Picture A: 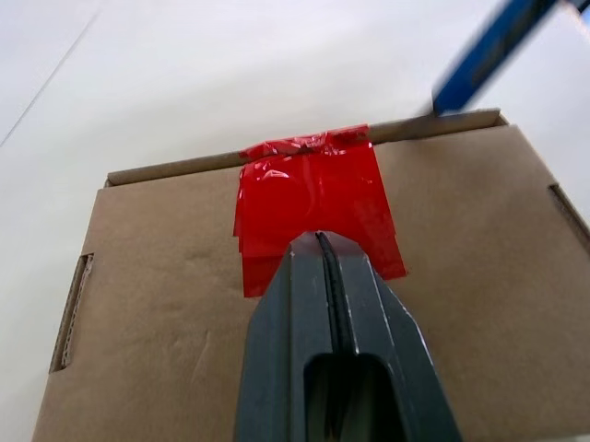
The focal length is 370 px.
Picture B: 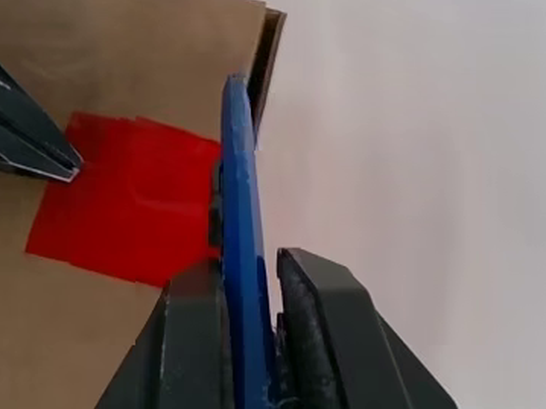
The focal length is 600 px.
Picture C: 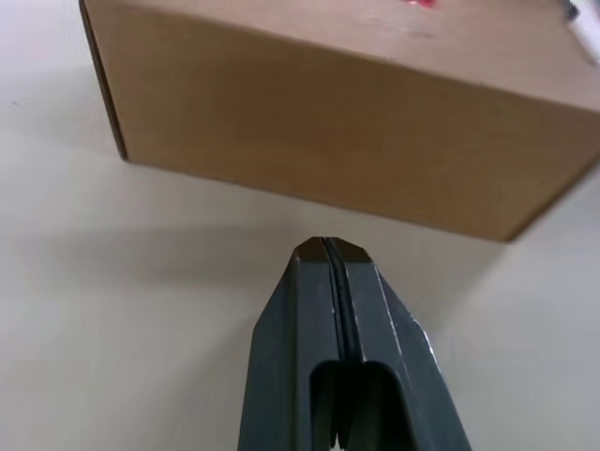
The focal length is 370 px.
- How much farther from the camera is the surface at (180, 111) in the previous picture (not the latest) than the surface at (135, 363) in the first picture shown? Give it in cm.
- 7.3 cm
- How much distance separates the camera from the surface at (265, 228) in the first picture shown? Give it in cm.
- approx. 10.7 cm
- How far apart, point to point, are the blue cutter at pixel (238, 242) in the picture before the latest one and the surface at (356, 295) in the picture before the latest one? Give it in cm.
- approx. 2.1 cm
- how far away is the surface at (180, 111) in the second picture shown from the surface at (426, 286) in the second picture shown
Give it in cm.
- approx. 11.7 cm
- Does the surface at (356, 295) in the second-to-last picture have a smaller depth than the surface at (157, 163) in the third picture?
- yes
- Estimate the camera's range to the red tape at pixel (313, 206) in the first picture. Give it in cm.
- approx. 10.9 cm
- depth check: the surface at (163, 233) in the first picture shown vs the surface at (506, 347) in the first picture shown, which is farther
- the surface at (163, 233) in the first picture shown
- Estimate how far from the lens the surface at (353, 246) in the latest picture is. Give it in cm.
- approx. 8.1 cm
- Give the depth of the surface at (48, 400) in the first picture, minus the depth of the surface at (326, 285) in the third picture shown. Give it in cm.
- 3.1 cm
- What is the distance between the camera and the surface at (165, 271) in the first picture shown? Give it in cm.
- approx. 11.6 cm
